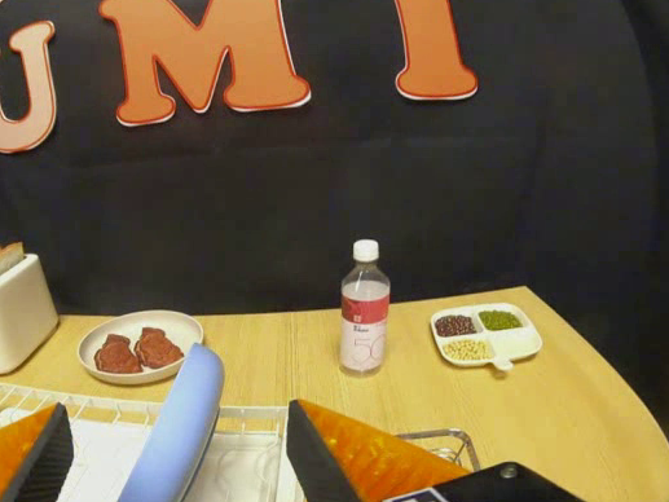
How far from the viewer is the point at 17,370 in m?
0.48

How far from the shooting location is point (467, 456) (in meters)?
0.37

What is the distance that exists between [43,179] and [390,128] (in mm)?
675

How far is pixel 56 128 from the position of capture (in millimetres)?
650

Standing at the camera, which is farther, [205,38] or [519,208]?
[519,208]

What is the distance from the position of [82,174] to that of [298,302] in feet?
1.65

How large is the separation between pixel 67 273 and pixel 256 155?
1.597ft

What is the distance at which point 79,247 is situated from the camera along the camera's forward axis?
73.3 cm

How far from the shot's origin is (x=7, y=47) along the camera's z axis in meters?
0.57

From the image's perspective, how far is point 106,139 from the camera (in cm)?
66.8

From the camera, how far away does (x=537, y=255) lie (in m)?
0.80

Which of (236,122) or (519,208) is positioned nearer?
(236,122)

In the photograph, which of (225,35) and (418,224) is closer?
(225,35)

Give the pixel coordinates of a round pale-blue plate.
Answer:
(164,453)

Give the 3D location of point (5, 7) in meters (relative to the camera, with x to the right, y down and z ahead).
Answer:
(-0.620, -0.609, 0.541)

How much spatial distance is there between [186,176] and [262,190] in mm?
137

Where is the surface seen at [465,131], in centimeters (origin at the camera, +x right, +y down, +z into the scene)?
(25.0, -23.2, 71.4)

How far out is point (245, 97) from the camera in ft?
2.19
